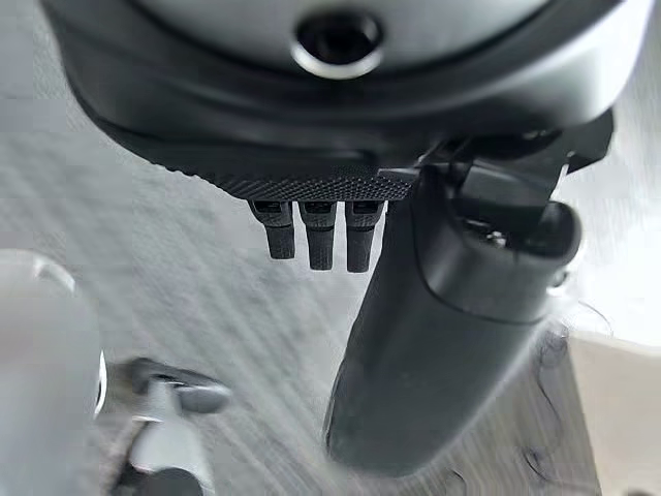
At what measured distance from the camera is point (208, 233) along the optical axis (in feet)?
1.872

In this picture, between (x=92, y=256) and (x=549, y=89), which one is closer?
(x=549, y=89)

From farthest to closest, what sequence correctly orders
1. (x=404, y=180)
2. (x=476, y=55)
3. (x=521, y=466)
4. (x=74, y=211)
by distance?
1. (x=521, y=466)
2. (x=74, y=211)
3. (x=404, y=180)
4. (x=476, y=55)

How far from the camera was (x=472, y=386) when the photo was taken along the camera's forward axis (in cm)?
7.0

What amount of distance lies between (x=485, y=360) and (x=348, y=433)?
46 millimetres

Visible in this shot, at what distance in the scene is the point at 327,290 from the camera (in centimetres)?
68.5

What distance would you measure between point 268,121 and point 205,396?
655 millimetres

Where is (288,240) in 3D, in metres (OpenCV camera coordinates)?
(-0.029, -0.010, 0.157)

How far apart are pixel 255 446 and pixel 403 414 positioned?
686 millimetres

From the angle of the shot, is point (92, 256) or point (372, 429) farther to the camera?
point (92, 256)

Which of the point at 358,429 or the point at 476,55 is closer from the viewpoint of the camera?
the point at 476,55

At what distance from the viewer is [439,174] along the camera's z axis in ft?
0.193

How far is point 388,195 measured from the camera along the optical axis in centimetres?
8.4

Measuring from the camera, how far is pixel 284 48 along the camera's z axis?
0.144 ft

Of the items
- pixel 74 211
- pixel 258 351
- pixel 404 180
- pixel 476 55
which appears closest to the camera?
pixel 476 55

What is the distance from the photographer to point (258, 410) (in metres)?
0.638

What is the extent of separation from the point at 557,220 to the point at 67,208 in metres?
0.637

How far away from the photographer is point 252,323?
619 mm

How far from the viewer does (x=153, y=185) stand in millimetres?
528

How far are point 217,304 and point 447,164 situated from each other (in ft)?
1.966

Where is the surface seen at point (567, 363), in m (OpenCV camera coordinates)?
(0.757, 0.352, 1.068)

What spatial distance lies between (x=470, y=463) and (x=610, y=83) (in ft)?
3.862

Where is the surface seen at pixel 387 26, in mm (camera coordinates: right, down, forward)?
(6, -31, 42)
